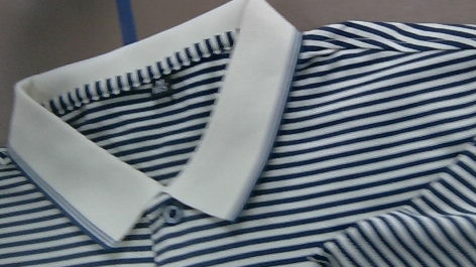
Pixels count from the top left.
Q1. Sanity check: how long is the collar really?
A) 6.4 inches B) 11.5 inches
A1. A)

